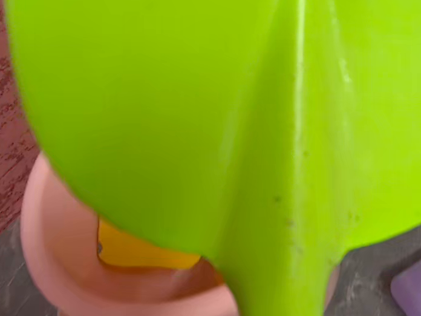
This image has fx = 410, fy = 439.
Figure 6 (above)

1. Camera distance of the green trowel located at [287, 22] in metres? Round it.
0.06 metres.
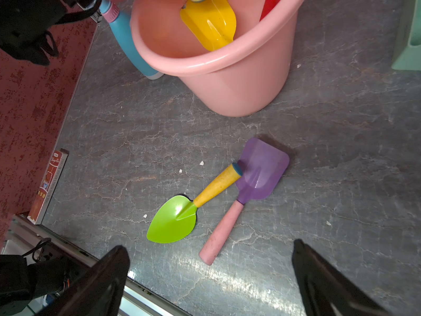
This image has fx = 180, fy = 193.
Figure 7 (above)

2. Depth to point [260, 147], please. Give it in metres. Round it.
0.29 metres.
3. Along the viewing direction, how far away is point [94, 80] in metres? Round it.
0.55 metres.
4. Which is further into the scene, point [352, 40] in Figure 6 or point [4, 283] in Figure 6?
Point [4, 283] in Figure 6.
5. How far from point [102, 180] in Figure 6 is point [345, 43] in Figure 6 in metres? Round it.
0.05 metres.
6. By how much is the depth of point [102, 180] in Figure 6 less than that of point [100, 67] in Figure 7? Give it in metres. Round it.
0.48 metres.
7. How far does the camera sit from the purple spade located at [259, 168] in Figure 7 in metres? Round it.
0.29 metres.
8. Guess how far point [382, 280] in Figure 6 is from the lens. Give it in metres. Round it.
0.34 metres.
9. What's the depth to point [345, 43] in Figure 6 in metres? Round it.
0.06 metres.
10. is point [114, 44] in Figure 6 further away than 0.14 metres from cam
No.
